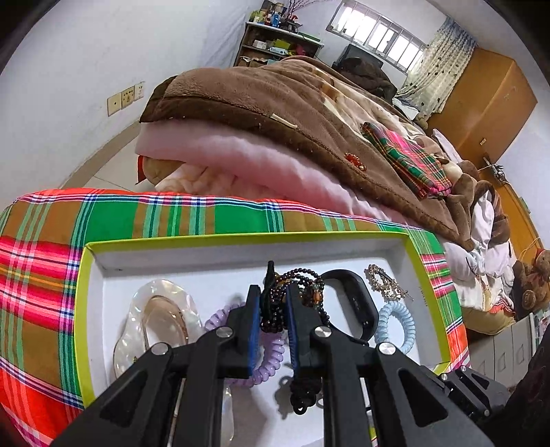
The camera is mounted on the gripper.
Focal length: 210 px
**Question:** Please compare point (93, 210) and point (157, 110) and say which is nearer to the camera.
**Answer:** point (93, 210)

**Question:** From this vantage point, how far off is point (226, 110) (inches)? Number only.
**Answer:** 9.6

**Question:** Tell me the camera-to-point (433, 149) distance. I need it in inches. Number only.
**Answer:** 29.6

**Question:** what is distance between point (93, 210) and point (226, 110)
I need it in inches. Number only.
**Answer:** 8.1

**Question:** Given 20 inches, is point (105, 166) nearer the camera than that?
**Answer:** No

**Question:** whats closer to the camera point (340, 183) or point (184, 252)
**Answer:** point (184, 252)

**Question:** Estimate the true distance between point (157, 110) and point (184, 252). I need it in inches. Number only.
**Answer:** 9.9

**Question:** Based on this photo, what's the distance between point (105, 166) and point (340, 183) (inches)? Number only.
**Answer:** 39.4

